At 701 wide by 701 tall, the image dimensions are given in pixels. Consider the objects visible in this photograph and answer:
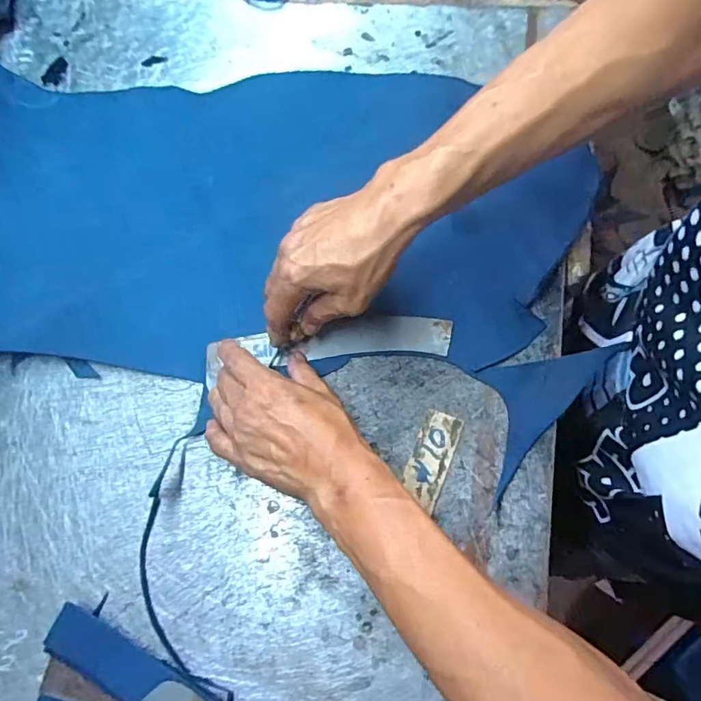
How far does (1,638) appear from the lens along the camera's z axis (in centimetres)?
38.3

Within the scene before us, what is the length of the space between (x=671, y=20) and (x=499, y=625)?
332 millimetres

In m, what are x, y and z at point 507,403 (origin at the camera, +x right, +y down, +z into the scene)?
(0.129, 0.044, 0.420)

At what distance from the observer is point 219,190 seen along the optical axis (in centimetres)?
51.6

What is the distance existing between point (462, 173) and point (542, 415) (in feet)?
0.675

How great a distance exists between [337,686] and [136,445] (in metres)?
0.242

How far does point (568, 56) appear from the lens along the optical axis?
0.303m

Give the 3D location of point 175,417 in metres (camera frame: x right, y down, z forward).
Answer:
(-0.149, 0.057, 0.434)

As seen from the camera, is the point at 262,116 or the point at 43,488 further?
the point at 262,116

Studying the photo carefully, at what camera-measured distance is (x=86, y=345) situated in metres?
0.446

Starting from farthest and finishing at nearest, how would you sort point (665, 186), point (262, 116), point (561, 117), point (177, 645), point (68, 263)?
point (665, 186) → point (262, 116) → point (68, 263) → point (177, 645) → point (561, 117)

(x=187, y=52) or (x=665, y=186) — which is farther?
(x=665, y=186)

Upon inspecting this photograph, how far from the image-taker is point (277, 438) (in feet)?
1.133

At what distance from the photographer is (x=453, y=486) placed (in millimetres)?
405

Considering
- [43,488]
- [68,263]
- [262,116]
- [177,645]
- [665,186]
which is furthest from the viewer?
[665,186]

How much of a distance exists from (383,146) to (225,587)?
0.423 m

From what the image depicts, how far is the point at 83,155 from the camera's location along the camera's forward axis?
1.711 ft

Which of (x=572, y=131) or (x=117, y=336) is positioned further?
(x=117, y=336)

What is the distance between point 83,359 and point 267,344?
0.161 meters

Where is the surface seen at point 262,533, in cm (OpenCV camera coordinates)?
(-6.9, 14.3, 40.1)

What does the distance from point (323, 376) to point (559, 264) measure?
0.231 meters

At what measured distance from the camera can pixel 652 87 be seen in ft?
0.999

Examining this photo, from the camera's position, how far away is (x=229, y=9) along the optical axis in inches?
22.48
